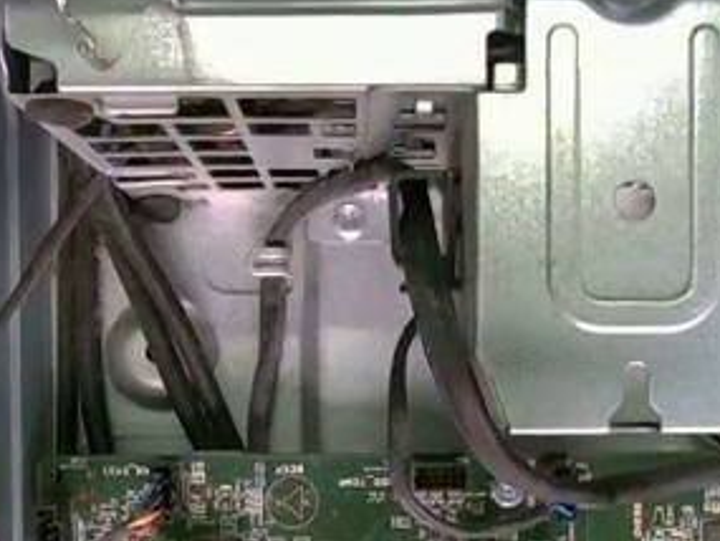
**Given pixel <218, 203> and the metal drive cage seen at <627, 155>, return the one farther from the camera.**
pixel <218, 203>

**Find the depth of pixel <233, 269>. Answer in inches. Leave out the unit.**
10.0

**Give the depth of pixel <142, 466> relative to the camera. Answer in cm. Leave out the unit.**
23.1

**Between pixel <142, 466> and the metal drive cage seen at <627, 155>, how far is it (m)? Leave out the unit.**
0.135

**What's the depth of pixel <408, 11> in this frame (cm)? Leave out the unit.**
15.9

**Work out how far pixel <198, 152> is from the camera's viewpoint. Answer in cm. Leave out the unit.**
20.4

